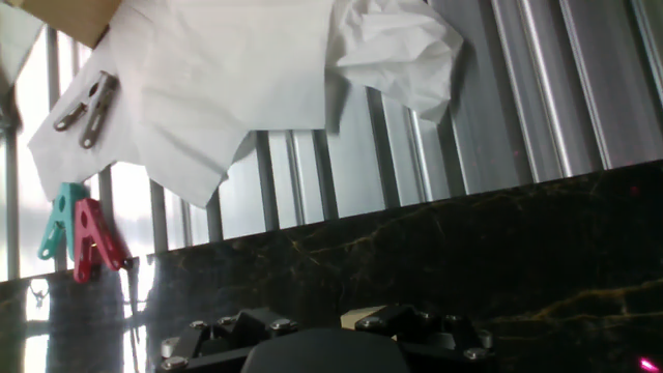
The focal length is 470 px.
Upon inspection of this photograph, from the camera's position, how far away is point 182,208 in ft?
1.060

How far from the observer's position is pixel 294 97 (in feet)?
1.007

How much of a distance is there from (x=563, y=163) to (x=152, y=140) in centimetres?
26.7

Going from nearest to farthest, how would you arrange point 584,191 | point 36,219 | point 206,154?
point 584,191 < point 206,154 < point 36,219

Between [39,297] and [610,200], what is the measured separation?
1.243 feet

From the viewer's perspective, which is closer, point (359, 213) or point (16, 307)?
point (359, 213)

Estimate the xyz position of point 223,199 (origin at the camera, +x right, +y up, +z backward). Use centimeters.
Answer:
(-7.6, -1.2, -31.8)

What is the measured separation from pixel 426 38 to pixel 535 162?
0.098 meters

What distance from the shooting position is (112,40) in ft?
1.142

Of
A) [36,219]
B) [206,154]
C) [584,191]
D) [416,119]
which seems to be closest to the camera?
[584,191]

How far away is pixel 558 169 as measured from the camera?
10.86 inches

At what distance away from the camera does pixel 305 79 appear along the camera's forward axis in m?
0.305

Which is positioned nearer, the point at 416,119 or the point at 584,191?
the point at 584,191

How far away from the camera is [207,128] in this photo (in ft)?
1.052

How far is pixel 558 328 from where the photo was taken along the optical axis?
26.1cm

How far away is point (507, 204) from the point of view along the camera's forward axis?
278 mm

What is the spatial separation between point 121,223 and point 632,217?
0.324 m

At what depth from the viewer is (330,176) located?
0.999 ft

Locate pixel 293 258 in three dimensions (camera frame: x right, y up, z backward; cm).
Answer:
(-2.6, -4.9, -30.0)

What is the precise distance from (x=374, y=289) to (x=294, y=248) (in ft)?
0.187

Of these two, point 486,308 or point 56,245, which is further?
point 56,245

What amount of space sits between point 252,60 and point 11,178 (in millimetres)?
209

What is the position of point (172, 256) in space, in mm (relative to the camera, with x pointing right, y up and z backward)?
(-110, -50, -318)
